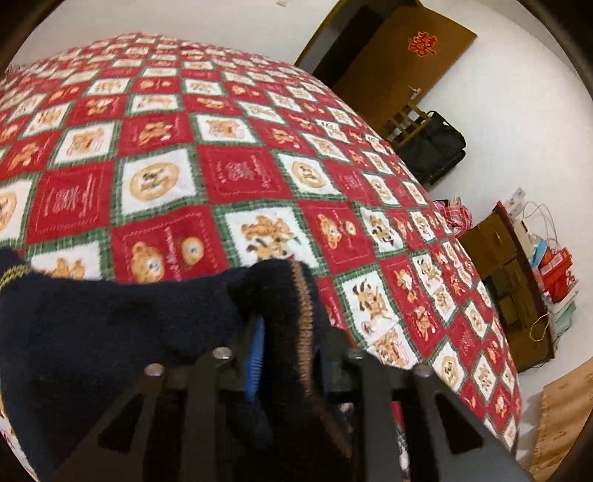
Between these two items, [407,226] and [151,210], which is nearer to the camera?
[151,210]

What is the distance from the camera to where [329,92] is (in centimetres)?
66.3

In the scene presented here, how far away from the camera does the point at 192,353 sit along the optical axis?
12.2cm

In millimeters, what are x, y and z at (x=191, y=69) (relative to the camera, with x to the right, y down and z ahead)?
(-233, -435, 368)

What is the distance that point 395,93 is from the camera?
1645mm

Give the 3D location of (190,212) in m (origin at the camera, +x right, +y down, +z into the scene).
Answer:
(-0.086, -0.035, 0.182)

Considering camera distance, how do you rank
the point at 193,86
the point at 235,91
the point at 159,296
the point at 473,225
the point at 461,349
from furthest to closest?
1. the point at 473,225
2. the point at 235,91
3. the point at 193,86
4. the point at 461,349
5. the point at 159,296

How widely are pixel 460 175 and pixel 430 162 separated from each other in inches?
12.20

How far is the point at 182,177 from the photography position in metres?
0.195

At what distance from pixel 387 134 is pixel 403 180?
5.870 ft

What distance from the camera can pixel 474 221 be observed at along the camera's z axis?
56.23 inches

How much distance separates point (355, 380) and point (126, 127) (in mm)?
335

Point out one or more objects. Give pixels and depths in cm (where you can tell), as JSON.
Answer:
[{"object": "red patchwork bed cover", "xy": [241, 174], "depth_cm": 23.2}, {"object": "wooden door", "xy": [400, 59]}, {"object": "wooden cabinet", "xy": [508, 289]}, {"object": "small navy knitted sweater", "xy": [111, 326], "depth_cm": 11.0}]

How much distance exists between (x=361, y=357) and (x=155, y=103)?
1.277 ft

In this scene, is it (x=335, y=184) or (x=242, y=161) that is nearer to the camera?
(x=242, y=161)

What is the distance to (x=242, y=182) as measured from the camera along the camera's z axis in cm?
22.7

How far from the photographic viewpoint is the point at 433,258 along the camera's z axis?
1.237ft

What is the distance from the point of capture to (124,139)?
0.191 metres
